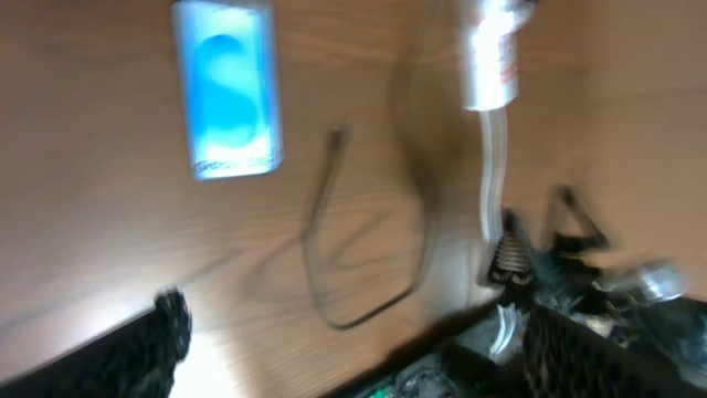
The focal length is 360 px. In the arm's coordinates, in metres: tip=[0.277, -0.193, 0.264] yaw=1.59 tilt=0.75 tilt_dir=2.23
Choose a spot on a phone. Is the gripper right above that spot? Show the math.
Phone: pixel (224, 28)
Where the gripper would land: (168, 227)
Offset right in the picture ≈ 0.045 m
Offset up in the picture ≈ 0.179 m
Picture right, in the arm's axes = (cos(yaw), sin(yaw)) = (cos(1.59), sin(1.59)) = (-0.019, 1.000)
Picture up, in the arm's axes = (-sin(yaw), cos(yaw)) = (-1.000, -0.019)
Move = offset right * picture right + offset up * picture up = 0.045 * (-0.019, 1.000) + 0.179 * (-1.000, -0.019) = (-0.180, 0.042) m
Goal = tip + move = (0.277, -0.193) + (-0.180, 0.042) = (0.097, -0.151) m
Distance to move = sqrt((-0.180)^2 + 0.042^2) = 0.185 m
Lined up (within 0.02 m)? 0.185 >= 0.02, so no
